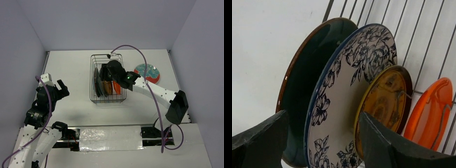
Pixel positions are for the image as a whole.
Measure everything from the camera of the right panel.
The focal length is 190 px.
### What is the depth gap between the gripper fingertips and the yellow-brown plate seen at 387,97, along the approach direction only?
9.3 cm.

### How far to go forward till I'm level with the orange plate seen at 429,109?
5.5 cm.

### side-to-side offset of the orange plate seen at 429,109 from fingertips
Right 12.8 cm.

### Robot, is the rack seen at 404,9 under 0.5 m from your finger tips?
Yes.

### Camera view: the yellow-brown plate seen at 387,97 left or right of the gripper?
Right.

